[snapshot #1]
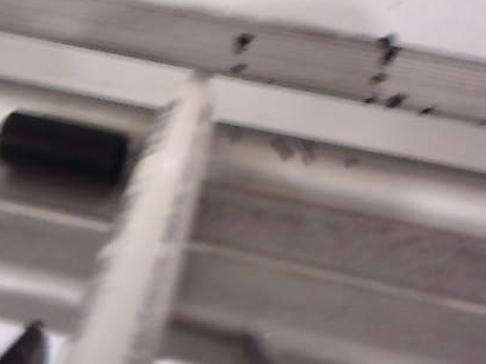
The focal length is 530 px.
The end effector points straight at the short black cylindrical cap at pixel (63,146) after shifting 25 millimetres left and 6 millimetres up.
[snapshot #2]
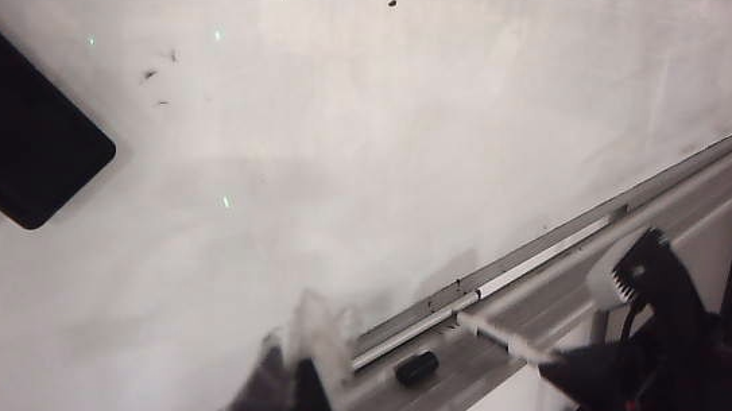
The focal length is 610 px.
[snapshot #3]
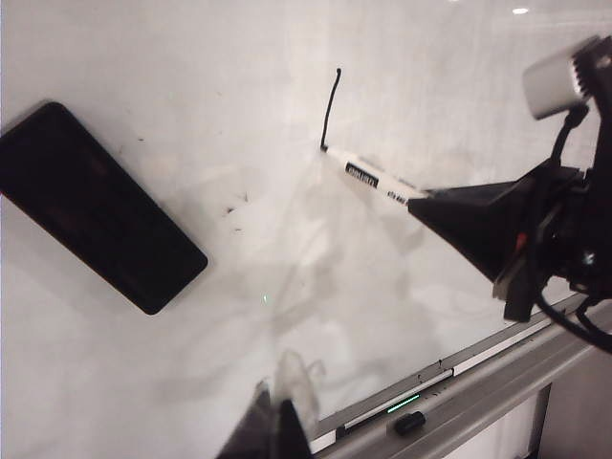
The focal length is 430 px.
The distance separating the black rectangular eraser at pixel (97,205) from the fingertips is 179 millimetres.
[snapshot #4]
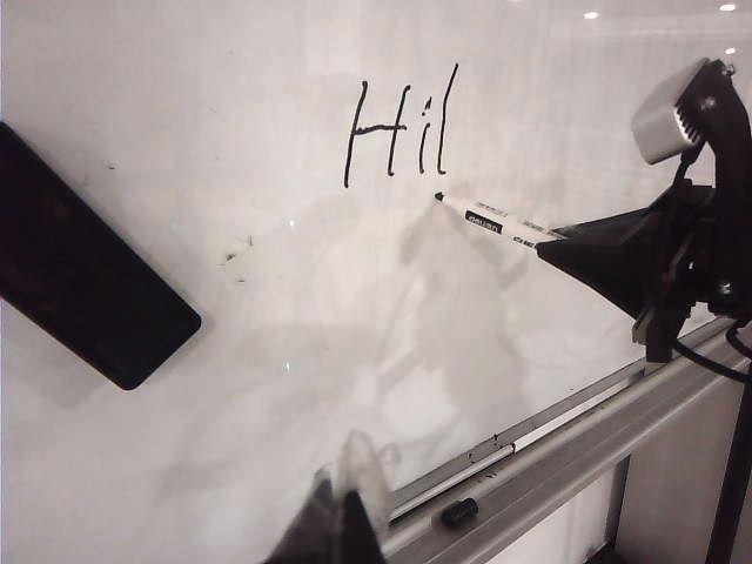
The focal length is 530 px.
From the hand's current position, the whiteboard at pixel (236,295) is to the left.
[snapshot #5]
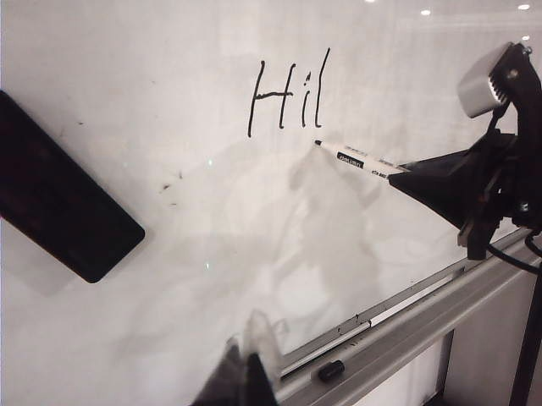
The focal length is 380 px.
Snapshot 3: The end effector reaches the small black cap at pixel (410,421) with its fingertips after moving 110 millimetres right, 326 millimetres down and 246 millimetres forward.
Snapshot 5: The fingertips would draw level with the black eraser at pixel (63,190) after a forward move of 139 millimetres.
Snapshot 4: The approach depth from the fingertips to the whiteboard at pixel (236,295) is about 195 millimetres.
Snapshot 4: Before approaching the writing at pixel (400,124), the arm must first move 16 millimetres right and 2 millimetres up.
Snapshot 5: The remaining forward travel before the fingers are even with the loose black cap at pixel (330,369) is 253 millimetres.
